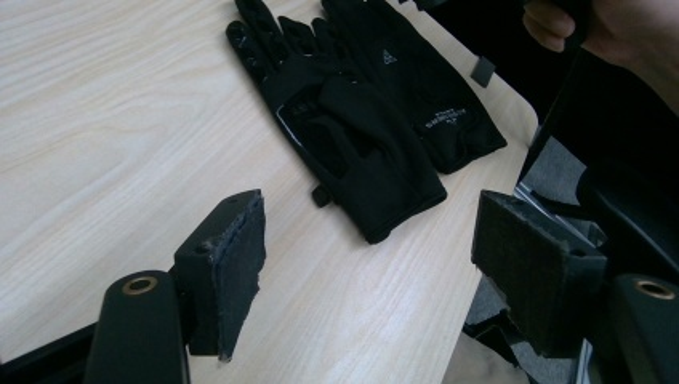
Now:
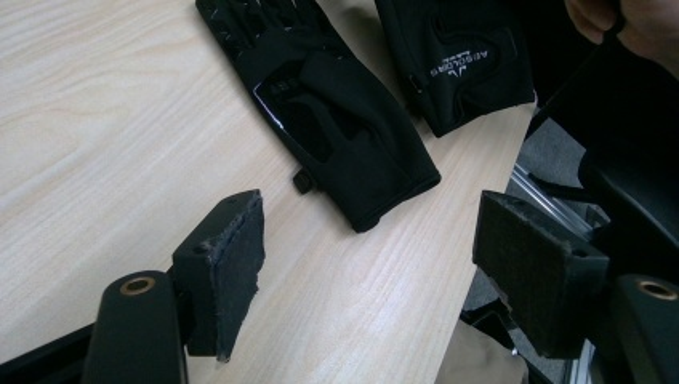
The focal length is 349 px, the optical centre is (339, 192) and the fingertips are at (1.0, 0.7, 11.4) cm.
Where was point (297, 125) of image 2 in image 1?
[315, 144]
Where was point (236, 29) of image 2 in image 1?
[261, 56]
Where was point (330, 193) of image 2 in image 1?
[345, 207]
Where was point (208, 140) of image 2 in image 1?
[236, 156]
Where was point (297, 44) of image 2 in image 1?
[316, 69]
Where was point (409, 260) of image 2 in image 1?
[417, 270]
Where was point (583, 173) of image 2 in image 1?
[581, 191]
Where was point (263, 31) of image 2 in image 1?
[286, 57]
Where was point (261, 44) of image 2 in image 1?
[284, 69]
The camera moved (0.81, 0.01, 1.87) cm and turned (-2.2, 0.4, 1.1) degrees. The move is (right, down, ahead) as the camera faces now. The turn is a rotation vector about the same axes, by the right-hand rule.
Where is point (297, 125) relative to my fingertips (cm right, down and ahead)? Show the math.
Match in image 1: (315, 144)
Lens distortion: small, but the shift is too small to rely on once the turn is undone
Estimated depth ≈ 21.9 cm
Right of the camera = (x − centre x) × depth ÷ focal length = (297 − 339) × 21.9 ÷ 349 = -2.6 cm
Down from the camera = (y − centre y) × depth ÷ focal length = (125 − 192) × 21.9 ÷ 349 = -4.2 cm
From the fingertips = (right, down, depth) − fingertips = (-2.6, -4.2, 21.9) − (1.0, 0.7, 11.4) = (-3.6, -4.9, 10.5) cm
Is that point where the fingertips would close? no
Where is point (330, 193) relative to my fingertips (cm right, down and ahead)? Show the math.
Match in image 1: (345, 207)
Lens distortion: small
Without the rotation = (345, 207) rotated by (2.2, -0.4, -1.1) degrees = (343, 193)
Disparity in x = 343 − 330 = 13 px
Pixels from centre = 343 − 339 = 4 px
Depth = (focal length × move right − pixels from centre × move ahead) ÷ disparity = (349 × 0.81 − 4 × 1.87) ÷ 13 = (282.69 − 7.48) ÷ 13 = 275.21 ÷ 13 = 21.2 cm
Right of the camera = (x − centre x) × depth ÷ focal length = (330 − 339) × 21.2 ÷ 349 = -0.5 cm
Down from the camera = (y − centre y) × depth ÷ focal length = (193 − 192) × 21.2 ÷ 349 = 0.1 cm
From the fingertips = (right, down, depth) − fingertips = (-0.5, 0.1, 21.2) − (1.0, 0.7, 11.4) = (-1.5, -0.6, 9.8) cm
Is that point where the fingertips would close? no
